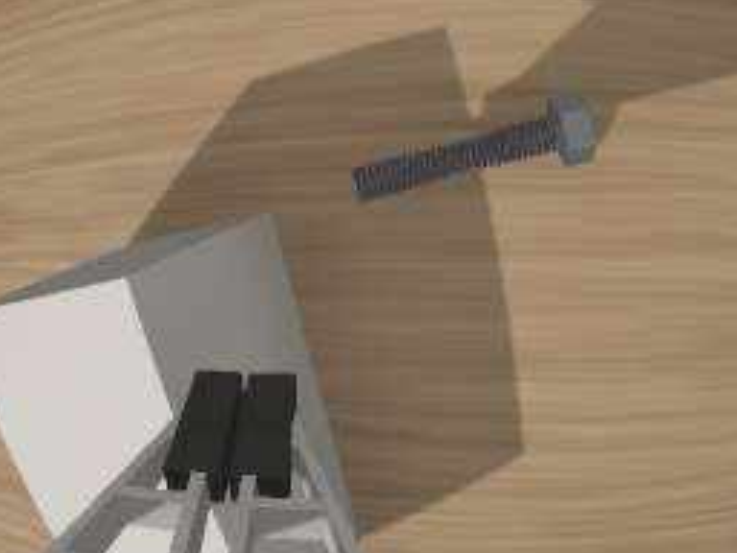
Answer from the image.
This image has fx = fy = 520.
1. At what distance from the camera does the bolt at pixel 487,151 appear?
Approximately 146 millimetres.
2. Please report the distance between the lens and the block at pixel 128,381.
Approximately 99 millimetres.
3. Camera distance of the spot at 482,511?
Approximately 195 millimetres.
